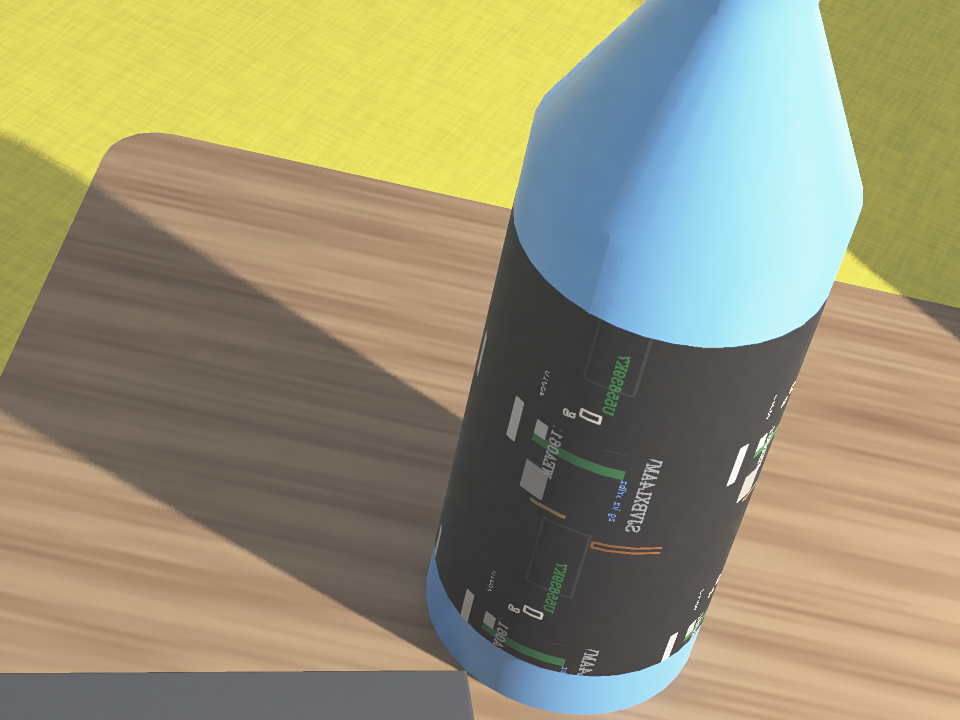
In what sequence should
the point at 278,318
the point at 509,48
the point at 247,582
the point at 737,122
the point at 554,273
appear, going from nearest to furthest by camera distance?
the point at 737,122, the point at 554,273, the point at 247,582, the point at 278,318, the point at 509,48

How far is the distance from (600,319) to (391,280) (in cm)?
18.9

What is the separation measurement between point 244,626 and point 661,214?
0.532 ft

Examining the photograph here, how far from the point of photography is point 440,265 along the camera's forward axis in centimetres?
58.0

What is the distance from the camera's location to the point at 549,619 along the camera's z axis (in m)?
0.448

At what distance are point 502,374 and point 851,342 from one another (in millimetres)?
196

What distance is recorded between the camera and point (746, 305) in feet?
1.256

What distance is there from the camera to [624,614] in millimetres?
446

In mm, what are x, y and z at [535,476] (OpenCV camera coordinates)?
(12, 25, 424)

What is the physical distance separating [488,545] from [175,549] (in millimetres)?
86

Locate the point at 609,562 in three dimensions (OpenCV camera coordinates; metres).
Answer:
(0.028, 0.044, 0.433)

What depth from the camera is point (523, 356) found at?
0.411 meters

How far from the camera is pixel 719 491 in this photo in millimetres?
425

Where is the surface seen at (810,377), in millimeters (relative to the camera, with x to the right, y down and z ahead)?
(95, 5, 572)

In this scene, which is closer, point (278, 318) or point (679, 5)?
point (679, 5)

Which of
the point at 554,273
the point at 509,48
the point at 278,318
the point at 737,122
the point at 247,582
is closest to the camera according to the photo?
the point at 737,122

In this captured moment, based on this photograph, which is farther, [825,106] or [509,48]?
[509,48]

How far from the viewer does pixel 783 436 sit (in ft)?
1.811

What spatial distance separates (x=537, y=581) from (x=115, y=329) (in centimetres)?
15.8

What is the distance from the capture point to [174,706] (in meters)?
0.408

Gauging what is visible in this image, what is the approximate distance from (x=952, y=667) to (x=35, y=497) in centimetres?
23.3

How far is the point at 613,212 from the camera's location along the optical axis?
1.234 ft

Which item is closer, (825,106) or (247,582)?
(825,106)
